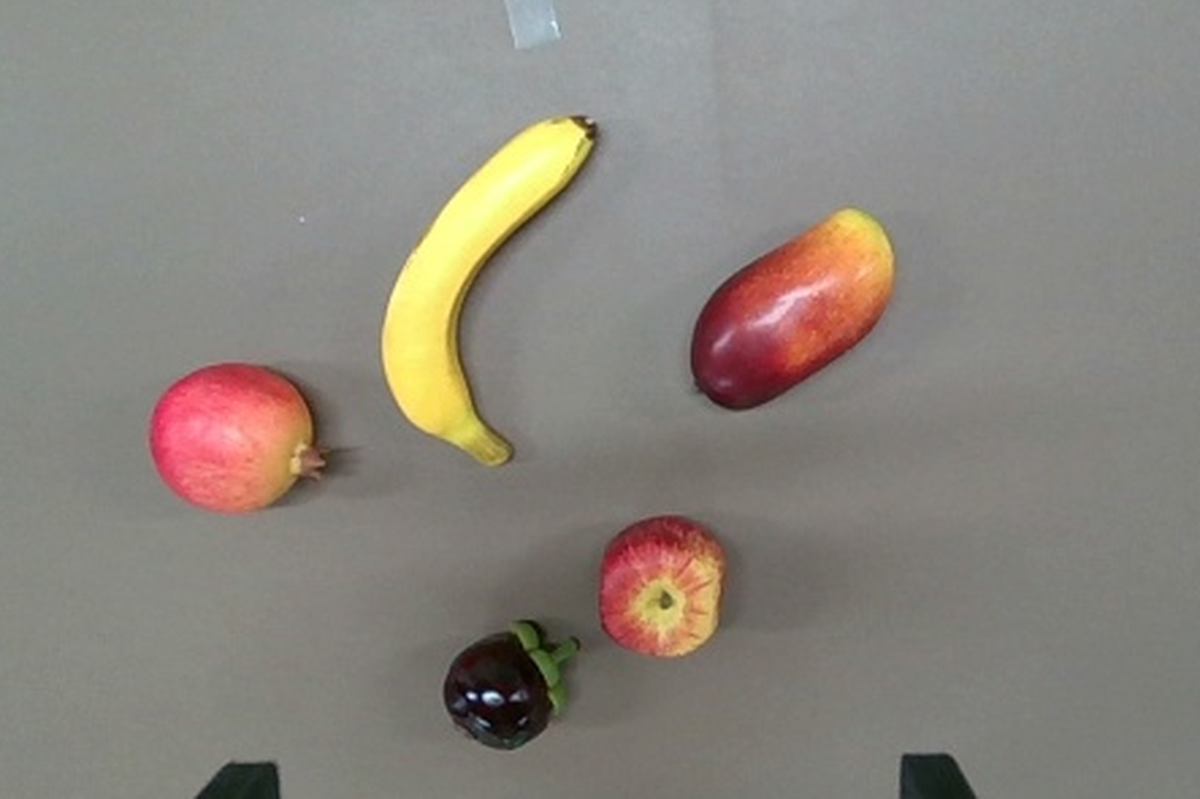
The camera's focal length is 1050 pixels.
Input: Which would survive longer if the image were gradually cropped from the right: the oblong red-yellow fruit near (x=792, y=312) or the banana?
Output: The banana
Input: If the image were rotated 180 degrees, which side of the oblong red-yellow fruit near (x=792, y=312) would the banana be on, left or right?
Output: Right
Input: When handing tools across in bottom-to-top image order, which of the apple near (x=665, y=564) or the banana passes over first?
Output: The apple
